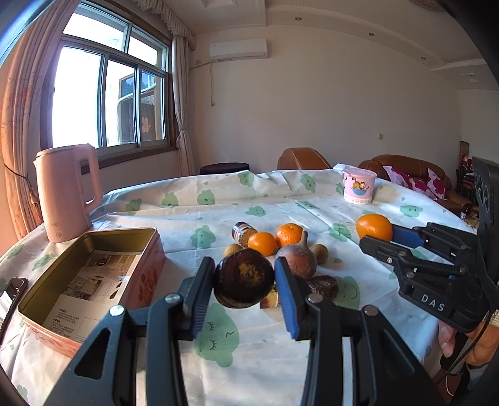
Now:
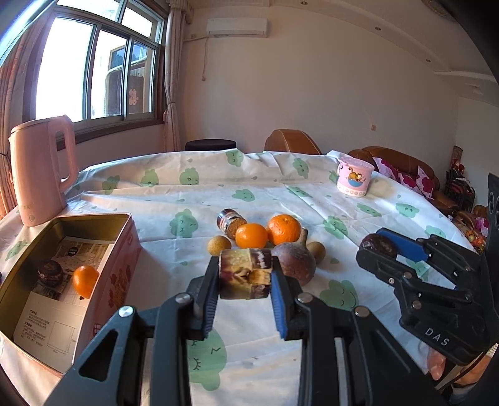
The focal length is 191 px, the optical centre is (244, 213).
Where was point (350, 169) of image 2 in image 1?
[353, 179]
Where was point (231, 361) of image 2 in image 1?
[243, 342]
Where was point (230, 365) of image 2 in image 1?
[242, 346]
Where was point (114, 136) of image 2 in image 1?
[130, 163]
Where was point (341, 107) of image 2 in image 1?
[347, 120]
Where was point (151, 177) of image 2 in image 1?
[171, 199]
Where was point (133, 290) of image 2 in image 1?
[159, 291]
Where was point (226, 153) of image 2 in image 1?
[238, 174]
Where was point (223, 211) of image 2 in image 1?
[237, 224]
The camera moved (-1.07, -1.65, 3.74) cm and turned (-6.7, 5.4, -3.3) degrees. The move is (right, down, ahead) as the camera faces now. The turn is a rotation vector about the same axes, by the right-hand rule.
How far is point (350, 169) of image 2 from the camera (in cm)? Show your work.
Same point in image 1: (353, 179)
Lens distortion: too large to triangulate
Depth ≈ 40.9 cm
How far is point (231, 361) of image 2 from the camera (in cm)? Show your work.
Same point in image 1: (243, 342)
Lens distortion: too large to triangulate
Depth ≈ 11.2 cm
